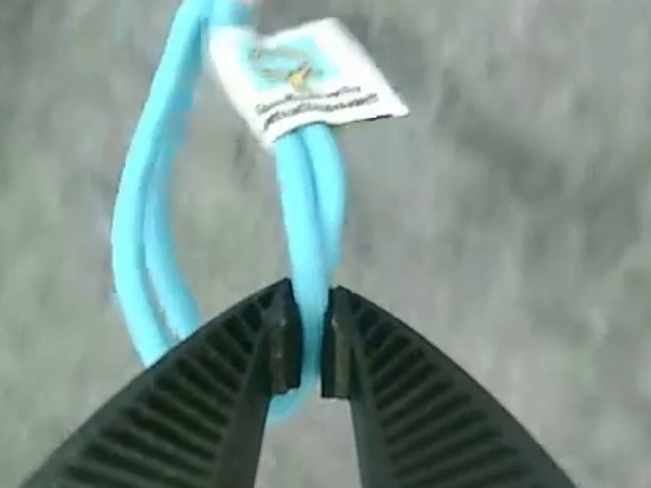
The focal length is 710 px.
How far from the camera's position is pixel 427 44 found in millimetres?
163

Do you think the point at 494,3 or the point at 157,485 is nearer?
the point at 157,485

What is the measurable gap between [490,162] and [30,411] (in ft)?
0.472

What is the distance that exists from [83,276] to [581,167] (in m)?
0.131

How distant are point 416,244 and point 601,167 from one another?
5.0 centimetres

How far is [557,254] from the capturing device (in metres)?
0.183

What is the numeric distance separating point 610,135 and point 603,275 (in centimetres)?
3.8

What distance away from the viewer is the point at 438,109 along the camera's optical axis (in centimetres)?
16.9

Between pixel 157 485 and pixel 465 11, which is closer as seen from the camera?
pixel 157 485

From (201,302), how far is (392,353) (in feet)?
0.295

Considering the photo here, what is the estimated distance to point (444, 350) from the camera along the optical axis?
195 millimetres

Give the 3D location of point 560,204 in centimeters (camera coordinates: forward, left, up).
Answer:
(17.7, -6.0, 1.0)

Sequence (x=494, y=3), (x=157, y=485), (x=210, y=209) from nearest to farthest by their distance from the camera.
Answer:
(x=157, y=485) → (x=494, y=3) → (x=210, y=209)

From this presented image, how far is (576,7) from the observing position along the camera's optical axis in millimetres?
159

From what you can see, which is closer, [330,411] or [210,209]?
[210,209]

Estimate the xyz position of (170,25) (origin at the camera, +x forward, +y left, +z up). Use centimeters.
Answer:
(16.4, 3.6, 5.1)

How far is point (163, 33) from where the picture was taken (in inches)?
6.47

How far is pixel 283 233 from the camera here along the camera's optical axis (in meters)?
0.183

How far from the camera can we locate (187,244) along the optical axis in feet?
0.609

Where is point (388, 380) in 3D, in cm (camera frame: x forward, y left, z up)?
(10.8, -0.9, -2.0)

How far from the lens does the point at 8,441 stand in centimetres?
21.1

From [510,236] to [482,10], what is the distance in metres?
0.058

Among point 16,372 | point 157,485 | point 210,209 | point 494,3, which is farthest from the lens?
point 16,372
